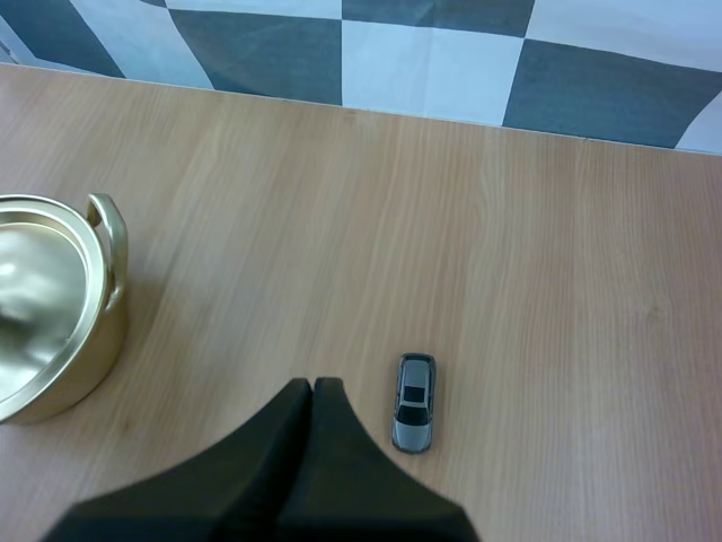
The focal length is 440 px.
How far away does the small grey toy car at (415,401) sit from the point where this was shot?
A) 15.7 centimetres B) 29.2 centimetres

B

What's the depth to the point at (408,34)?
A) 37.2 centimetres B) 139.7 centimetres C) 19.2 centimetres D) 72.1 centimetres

A

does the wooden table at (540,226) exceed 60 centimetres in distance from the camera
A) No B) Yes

A

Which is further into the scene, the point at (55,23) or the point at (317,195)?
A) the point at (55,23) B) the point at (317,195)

A

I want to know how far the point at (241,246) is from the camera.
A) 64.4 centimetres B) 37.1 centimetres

B

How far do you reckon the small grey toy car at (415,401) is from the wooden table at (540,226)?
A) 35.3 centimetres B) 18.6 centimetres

B

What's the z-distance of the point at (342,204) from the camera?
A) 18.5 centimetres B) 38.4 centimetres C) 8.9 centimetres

B

